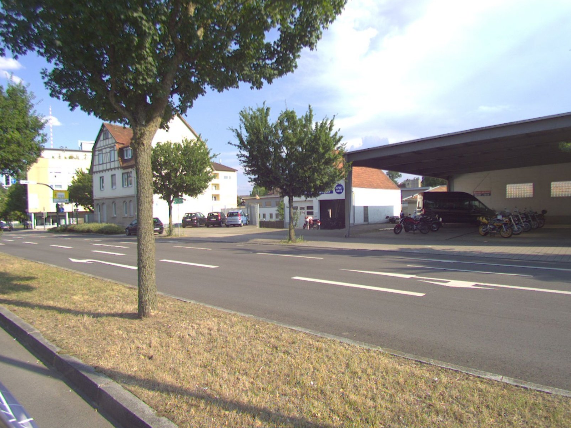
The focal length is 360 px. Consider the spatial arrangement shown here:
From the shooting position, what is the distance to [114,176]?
39.0 metres

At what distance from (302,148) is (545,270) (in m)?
13.4

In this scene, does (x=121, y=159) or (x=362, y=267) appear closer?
(x=362, y=267)

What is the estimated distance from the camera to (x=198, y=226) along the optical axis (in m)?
36.3

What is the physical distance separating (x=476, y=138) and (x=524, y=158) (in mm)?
11937

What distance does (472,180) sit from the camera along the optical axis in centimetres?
3477

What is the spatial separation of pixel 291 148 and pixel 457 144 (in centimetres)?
789

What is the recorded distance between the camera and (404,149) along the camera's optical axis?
1864 centimetres

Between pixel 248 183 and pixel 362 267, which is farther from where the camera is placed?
pixel 248 183

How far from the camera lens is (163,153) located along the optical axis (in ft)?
85.9

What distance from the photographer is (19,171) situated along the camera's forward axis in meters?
11.9

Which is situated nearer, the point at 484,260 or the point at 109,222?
the point at 484,260

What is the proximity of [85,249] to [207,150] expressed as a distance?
43.0 ft

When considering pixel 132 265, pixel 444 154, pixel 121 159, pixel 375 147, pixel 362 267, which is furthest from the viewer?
pixel 121 159

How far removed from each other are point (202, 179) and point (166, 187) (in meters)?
2.81

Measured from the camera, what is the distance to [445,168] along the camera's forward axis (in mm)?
28604

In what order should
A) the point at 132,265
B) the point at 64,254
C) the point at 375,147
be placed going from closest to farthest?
1. the point at 132,265
2. the point at 64,254
3. the point at 375,147

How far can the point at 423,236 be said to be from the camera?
2007 centimetres

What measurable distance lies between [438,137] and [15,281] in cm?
1732

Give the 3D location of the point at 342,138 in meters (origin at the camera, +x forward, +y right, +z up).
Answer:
(19.00, 3.05, 3.91)

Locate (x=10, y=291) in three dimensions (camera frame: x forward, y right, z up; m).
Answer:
(6.47, -5.07, -1.40)

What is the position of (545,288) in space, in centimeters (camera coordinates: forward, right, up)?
(691, 498, -138)

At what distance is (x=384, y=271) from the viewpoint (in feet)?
30.4
